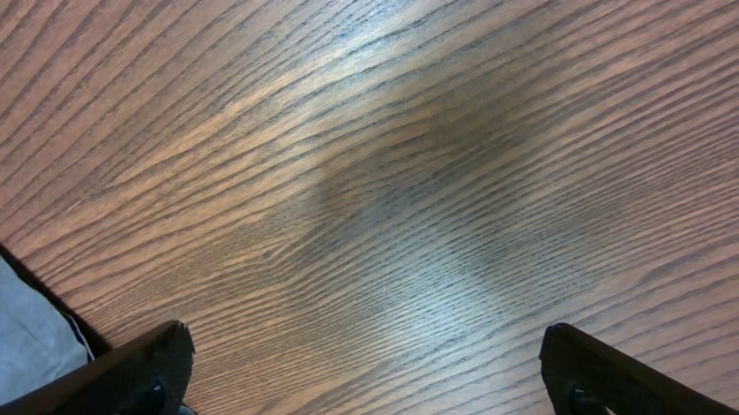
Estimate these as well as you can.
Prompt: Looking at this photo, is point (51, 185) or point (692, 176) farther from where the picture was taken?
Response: point (51, 185)

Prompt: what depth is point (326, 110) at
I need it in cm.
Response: 17.3

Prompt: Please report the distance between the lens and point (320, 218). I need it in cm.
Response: 19.3

